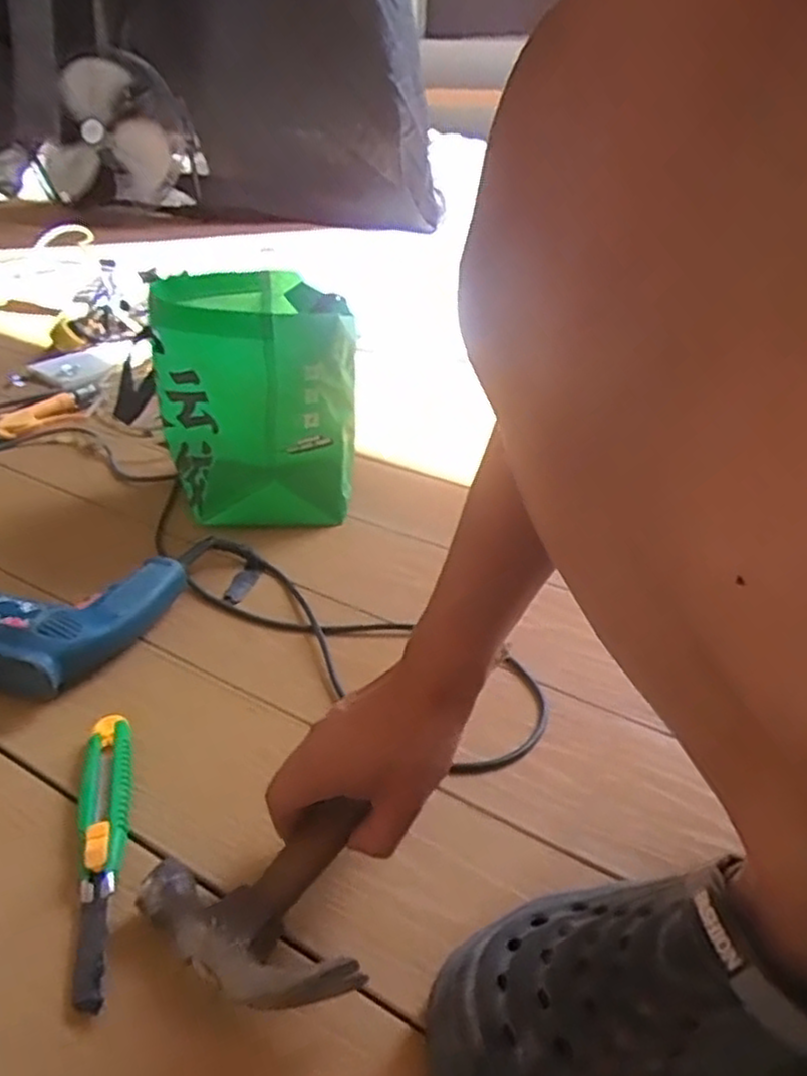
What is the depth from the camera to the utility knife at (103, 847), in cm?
51.1
